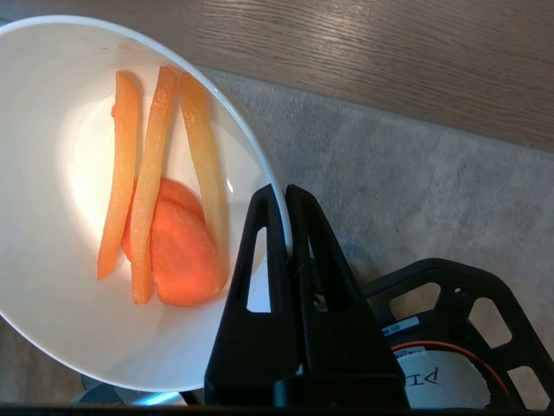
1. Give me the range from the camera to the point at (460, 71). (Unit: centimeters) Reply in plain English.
The depth is 67.8 cm.
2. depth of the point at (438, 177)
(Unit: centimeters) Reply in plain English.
It's about 73.0 cm away.
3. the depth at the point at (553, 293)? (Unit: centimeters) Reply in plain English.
Close to 76.7 cm.
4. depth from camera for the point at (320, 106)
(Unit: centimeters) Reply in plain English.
Close to 71.6 cm.
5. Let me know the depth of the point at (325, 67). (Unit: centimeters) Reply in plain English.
The point at (325, 67) sits about 69.7 cm away.
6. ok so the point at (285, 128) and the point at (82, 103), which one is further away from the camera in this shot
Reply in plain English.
the point at (285, 128)
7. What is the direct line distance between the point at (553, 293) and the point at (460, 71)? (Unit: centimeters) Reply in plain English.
About 47.7 cm apart.
